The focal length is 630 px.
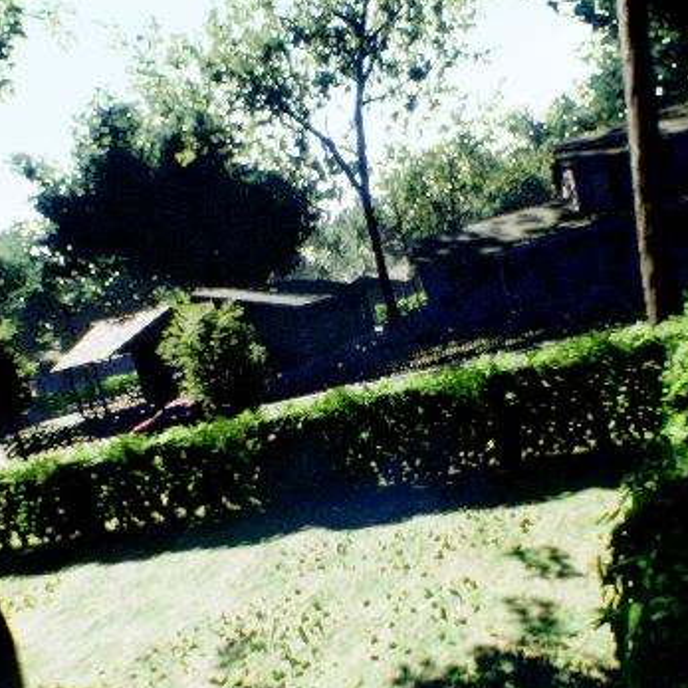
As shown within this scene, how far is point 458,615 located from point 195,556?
6527mm

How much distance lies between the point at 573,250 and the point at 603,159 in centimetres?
519

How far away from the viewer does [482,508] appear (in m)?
11.0

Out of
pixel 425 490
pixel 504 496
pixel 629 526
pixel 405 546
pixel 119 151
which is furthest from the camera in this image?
pixel 119 151

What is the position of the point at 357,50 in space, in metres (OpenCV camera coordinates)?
(0.95, -19.74, 45.53)

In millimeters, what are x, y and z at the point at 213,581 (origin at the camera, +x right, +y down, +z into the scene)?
(-2305, 4213, 10802)

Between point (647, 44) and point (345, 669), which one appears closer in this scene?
point (345, 669)

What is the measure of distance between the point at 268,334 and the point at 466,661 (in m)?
30.3

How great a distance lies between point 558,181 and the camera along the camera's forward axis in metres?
47.9

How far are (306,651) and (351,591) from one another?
1483 millimetres

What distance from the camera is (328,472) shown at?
524 inches

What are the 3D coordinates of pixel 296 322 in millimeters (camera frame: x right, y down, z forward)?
(-2796, -1121, 37565)

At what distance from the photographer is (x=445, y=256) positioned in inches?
1614

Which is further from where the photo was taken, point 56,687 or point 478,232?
point 478,232

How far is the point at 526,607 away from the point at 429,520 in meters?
3.69

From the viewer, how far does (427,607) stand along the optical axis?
8051 millimetres

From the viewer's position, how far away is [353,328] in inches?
1927

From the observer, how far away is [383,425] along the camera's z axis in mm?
12675

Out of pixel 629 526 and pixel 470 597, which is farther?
pixel 470 597

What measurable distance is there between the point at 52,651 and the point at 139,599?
5.28 ft

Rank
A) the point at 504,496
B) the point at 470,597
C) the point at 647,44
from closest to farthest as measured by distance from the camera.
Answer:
the point at 470,597, the point at 504,496, the point at 647,44

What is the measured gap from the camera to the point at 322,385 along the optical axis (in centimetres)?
3437

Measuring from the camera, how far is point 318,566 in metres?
10.2
